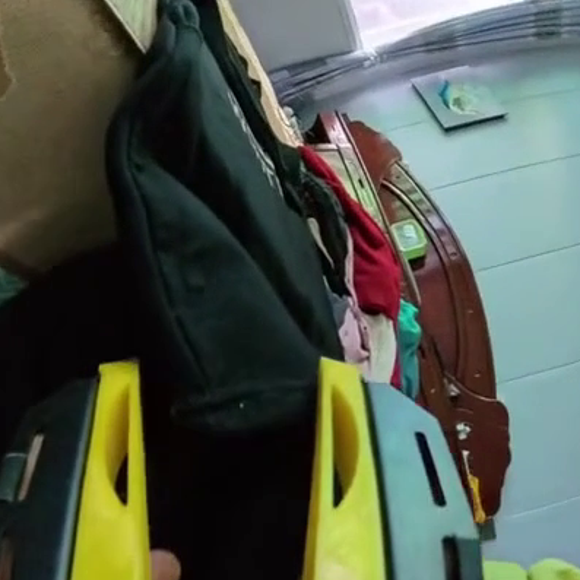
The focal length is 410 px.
**The surface at (x=466, y=412) further away than the surface at (x=509, y=230)?**
no

**camera to the surface at (x=516, y=209) distance pls
Report lengths in feet.**
Estimated at 8.5 feet.

**At what distance from the camera does the surface at (x=406, y=257) appear? Report lengths in feet.**
About 8.1 feet.

**Is the surface at (x=389, y=323) more than 7 feet from where the picture was taken?**
no

**Judging by depth only, is the surface at (x=548, y=392) nearer to the viewer than the surface at (x=541, y=513)?**
no

**What's the spatial distance between the surface at (x=516, y=209) and the surface at (x=548, y=392)? Report lengths in feet.**
About 4.0 feet, straight-line.

